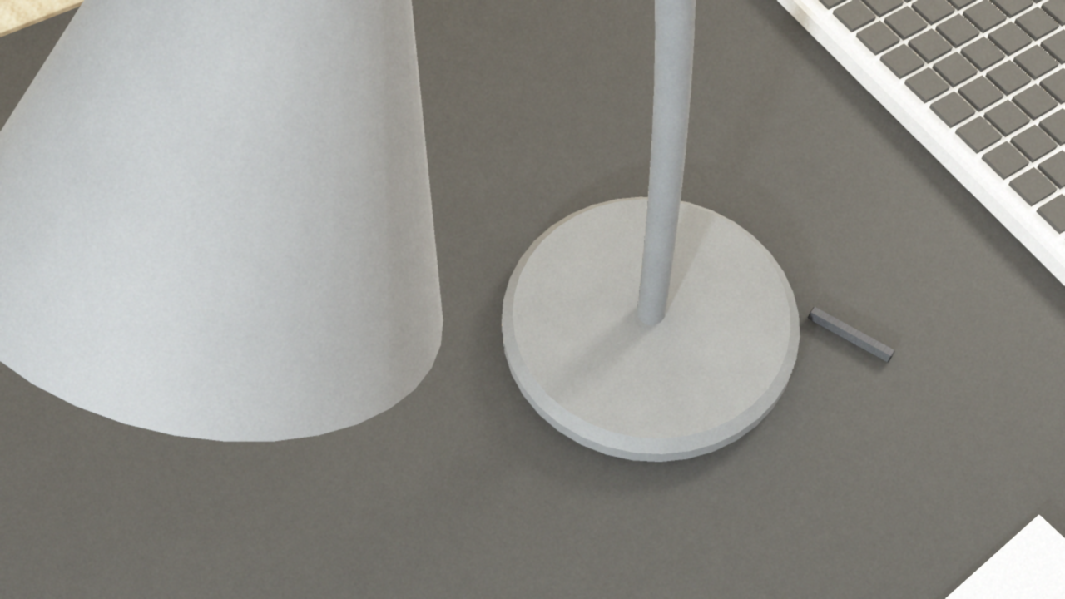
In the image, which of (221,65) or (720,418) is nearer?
(221,65)

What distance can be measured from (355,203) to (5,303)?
2.65 inches

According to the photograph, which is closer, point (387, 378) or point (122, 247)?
point (122, 247)

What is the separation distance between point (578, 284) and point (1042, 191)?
23.0 centimetres

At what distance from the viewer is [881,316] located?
0.630 metres

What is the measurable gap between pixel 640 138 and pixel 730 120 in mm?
49

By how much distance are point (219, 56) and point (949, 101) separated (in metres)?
0.519

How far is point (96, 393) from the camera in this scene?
246 mm

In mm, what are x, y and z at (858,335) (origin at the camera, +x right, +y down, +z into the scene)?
(150, 17, 617)

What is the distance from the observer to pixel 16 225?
248 millimetres

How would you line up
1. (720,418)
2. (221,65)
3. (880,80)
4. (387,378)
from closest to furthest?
1. (221,65)
2. (387,378)
3. (720,418)
4. (880,80)

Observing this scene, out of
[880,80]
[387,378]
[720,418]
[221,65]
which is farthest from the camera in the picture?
[880,80]

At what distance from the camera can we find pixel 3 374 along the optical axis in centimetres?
61.6

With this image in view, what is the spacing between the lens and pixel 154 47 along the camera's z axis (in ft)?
0.767

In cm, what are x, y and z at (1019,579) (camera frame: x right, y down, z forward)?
(20.2, 11.6, 55.6)

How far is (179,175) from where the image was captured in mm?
237

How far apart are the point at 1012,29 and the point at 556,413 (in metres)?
0.326

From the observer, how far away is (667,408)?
585 millimetres

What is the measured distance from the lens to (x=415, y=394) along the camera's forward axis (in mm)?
610

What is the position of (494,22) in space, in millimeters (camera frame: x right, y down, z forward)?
(-21, -150, 726)

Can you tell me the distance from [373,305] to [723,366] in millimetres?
355

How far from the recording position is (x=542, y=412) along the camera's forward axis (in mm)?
594
